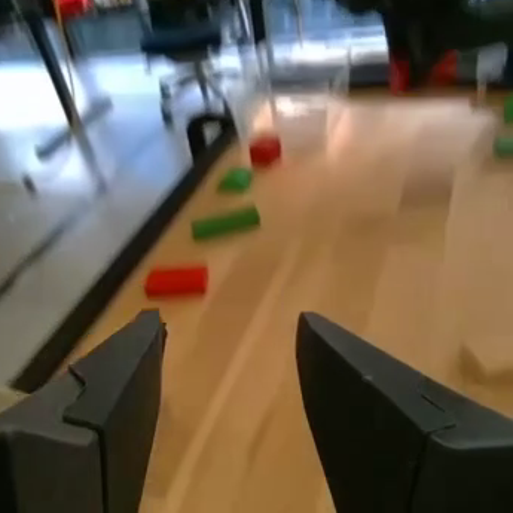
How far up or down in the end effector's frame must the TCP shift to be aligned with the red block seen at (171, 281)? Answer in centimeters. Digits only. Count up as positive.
-13.5
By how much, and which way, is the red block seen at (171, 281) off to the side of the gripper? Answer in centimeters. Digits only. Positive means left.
2.7
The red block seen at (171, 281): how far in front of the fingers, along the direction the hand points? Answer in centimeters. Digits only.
34.0
